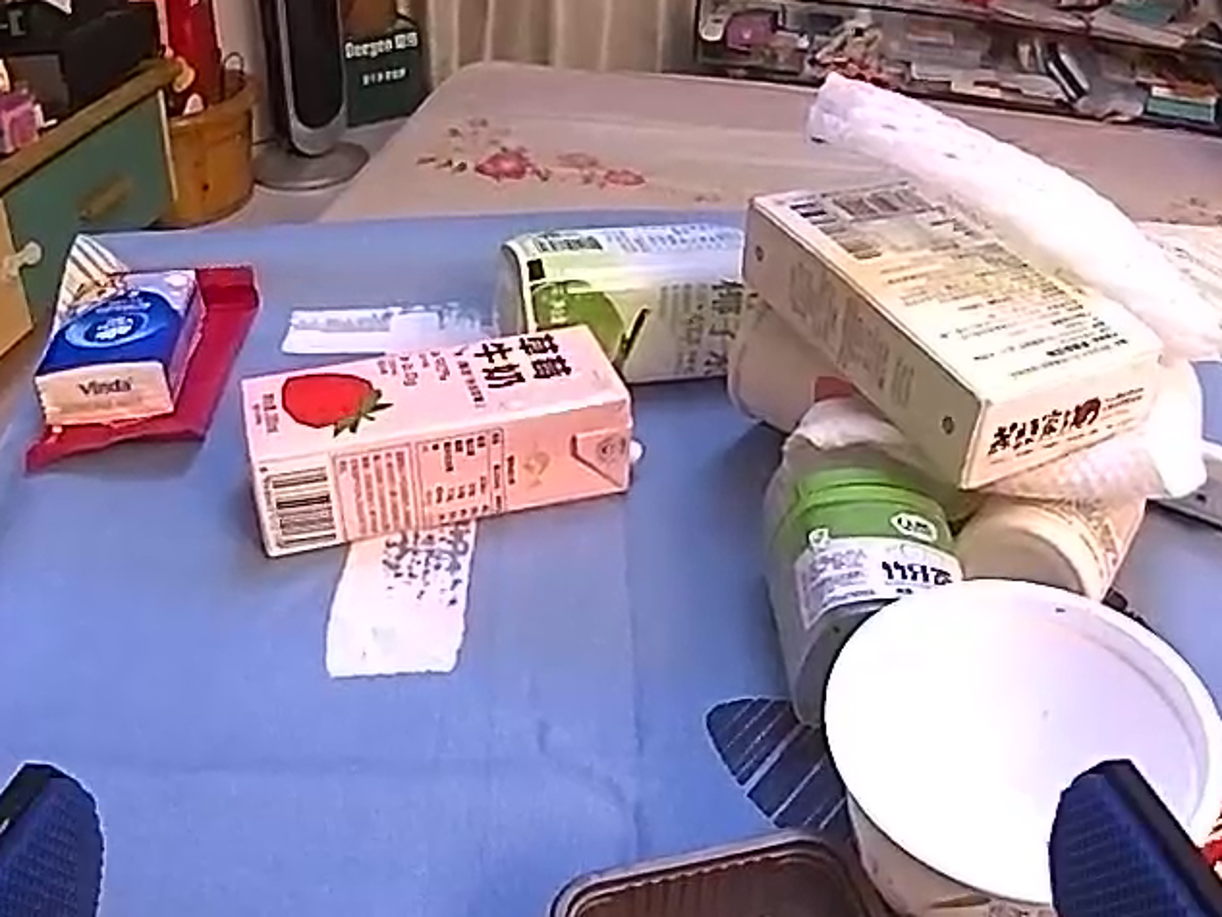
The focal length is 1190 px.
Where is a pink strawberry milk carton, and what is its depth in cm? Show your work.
Position in the image: (439, 435)
Edge pixels: (250, 478), (630, 400)
Size in the image = sqrt((630 - 250)**2 + (478 - 400)**2) = 388 px
Real size ~ 12.4 cm
Distance from the camera = focal length * real size / size in the image = 1190 * 12.4 / 388 = 38.0 cm
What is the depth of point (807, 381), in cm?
38.2
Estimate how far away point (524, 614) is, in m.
0.356
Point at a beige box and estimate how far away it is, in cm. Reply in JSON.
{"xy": [950, 338], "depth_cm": 31.1}
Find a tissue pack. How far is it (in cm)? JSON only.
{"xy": [120, 367], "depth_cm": 42.5}
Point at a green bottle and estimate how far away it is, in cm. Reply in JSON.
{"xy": [854, 551], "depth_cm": 30.4}
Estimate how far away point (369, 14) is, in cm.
275.1
